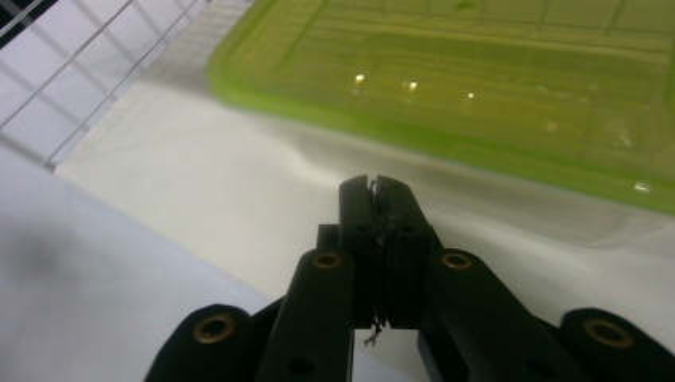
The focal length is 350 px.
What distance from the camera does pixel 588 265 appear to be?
103mm

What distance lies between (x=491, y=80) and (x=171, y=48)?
7.66 inches

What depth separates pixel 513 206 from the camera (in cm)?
11.7

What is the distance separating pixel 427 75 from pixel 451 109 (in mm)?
23

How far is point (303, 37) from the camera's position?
0.192 m

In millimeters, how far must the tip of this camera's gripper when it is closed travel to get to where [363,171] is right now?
32

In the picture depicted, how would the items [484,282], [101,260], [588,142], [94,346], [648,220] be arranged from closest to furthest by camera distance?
[484,282] → [648,220] → [588,142] → [94,346] → [101,260]

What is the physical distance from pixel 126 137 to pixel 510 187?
191 millimetres

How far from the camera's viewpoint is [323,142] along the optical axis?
5.97 inches

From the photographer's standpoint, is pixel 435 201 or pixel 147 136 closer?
pixel 435 201

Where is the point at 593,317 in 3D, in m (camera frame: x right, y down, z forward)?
(0.046, 0.022, 0.061)

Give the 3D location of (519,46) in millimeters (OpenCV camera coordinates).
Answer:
(80, -63, 150)

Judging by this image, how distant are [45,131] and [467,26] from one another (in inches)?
10.18

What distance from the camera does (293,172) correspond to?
0.148 meters

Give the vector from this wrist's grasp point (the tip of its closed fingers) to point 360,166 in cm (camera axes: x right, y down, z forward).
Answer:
(0.1, -1.9, 2.9)

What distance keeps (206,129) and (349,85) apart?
7.6 cm

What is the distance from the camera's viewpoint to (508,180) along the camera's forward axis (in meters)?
0.121

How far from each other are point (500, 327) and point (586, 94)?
0.388 ft

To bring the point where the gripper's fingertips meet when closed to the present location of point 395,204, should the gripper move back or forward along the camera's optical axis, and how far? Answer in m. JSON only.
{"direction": "back", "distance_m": 0.023}

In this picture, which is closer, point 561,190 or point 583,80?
point 561,190

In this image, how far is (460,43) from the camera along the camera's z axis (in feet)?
0.525

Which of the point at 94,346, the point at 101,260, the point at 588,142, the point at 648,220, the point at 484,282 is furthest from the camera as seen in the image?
the point at 101,260

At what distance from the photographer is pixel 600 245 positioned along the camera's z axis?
0.342 feet

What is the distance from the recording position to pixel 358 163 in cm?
14.2

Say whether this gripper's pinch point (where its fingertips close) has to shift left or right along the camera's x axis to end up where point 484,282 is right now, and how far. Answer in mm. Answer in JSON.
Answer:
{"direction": "right", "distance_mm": 20}

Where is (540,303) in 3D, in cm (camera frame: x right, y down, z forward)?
(6.0, 3.3, 10.1)

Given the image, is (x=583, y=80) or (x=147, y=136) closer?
(x=583, y=80)
